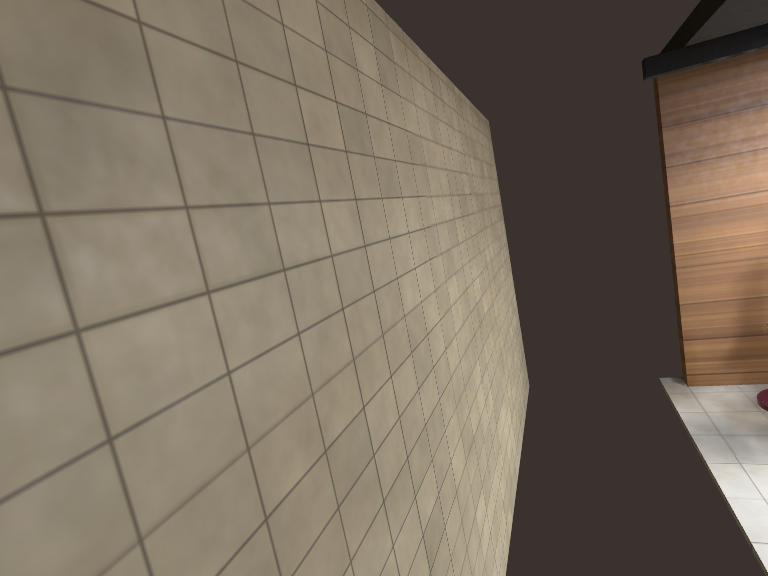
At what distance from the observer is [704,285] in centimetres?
416.3

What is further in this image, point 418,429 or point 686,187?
point 686,187

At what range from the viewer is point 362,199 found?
135.8 cm

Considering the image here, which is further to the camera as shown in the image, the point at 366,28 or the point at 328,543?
the point at 366,28

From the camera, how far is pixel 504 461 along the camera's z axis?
3.03 metres

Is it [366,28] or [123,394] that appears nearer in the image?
[123,394]

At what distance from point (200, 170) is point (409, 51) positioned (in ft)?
5.51

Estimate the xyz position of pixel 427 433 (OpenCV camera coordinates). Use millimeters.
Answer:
(162, 541, 1640)

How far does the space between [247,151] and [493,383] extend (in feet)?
8.37

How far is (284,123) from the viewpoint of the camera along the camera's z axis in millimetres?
1005

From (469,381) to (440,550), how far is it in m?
0.92

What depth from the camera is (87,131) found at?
0.57 meters

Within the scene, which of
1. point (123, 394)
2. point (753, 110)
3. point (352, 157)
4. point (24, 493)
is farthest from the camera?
point (753, 110)

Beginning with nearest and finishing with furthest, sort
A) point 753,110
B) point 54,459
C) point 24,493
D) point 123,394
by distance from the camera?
point 24,493
point 54,459
point 123,394
point 753,110

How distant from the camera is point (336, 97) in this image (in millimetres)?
1277

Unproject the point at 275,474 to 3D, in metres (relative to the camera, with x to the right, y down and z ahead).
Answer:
(-0.203, 0.349, 0.825)

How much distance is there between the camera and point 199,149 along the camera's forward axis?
2.460 ft

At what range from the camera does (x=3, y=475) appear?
44.4 centimetres

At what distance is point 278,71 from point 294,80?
0.217 ft

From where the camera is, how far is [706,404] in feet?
13.13

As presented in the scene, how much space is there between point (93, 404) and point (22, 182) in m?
0.27

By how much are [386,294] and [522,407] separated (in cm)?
335.2

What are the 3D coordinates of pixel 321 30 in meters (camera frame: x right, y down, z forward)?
(-0.176, -0.725, 1.242)
